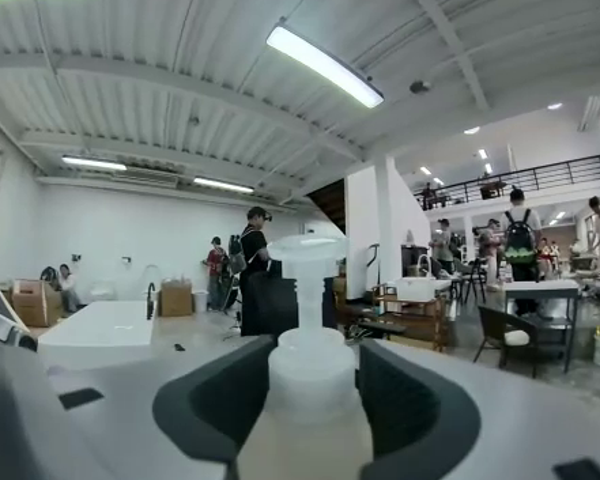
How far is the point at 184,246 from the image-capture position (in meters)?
4.493

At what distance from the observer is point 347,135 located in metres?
2.868

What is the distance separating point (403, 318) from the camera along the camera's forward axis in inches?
78.25

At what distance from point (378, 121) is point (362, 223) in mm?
1790

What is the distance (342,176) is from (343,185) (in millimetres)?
450

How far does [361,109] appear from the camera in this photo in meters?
2.288

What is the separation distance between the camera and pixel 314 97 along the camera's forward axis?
213.4 cm

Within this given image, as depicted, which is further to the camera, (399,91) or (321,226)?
(321,226)

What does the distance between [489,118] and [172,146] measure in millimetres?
4597

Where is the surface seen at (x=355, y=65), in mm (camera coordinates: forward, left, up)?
(1631, -529, 1742)

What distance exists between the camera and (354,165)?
129.87 inches

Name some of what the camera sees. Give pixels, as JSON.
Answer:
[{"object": "dispenser", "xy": [306, 426]}]

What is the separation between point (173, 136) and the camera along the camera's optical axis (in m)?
2.803

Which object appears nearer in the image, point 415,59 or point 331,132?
point 415,59

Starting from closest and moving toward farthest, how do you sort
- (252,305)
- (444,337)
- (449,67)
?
(252,305) → (449,67) → (444,337)

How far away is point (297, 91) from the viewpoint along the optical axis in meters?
2.060

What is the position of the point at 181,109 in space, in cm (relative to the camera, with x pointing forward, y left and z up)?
(222.6, 156.3, 168.5)

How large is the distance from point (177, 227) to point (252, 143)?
106.91 inches
